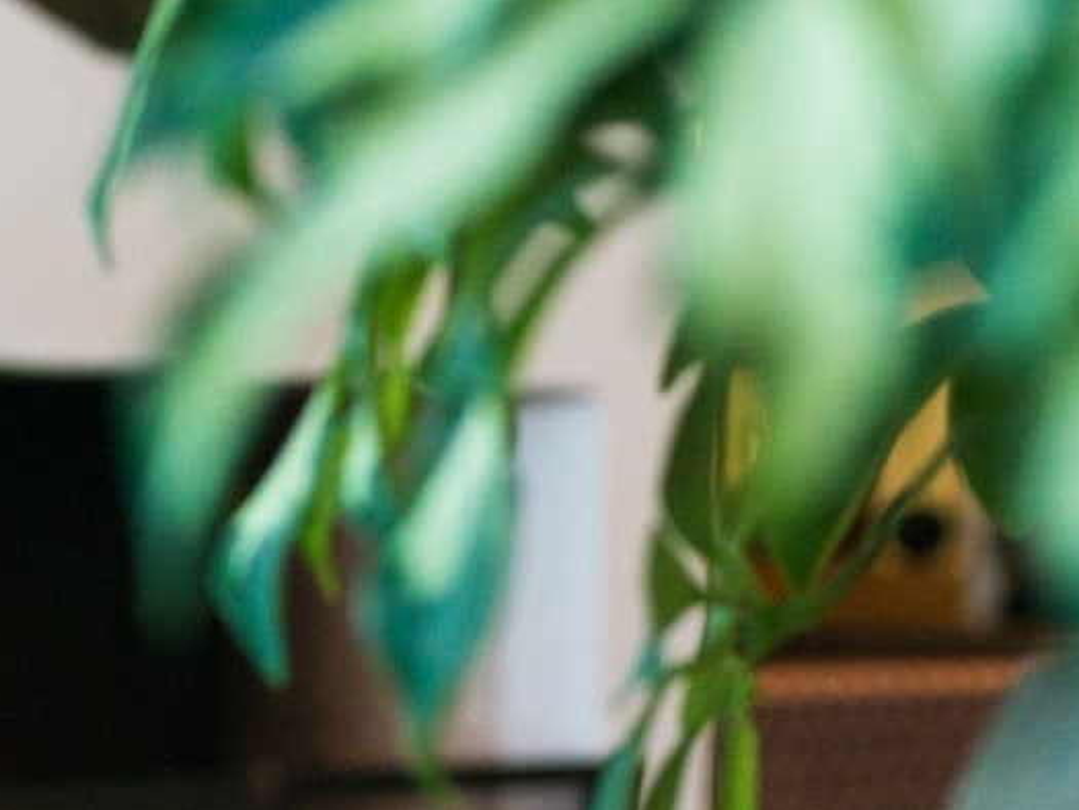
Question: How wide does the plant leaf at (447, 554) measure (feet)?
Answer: 0.1 ft

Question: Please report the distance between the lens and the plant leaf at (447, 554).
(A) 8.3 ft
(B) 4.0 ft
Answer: (B)

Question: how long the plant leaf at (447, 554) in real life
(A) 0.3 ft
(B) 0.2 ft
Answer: (A)

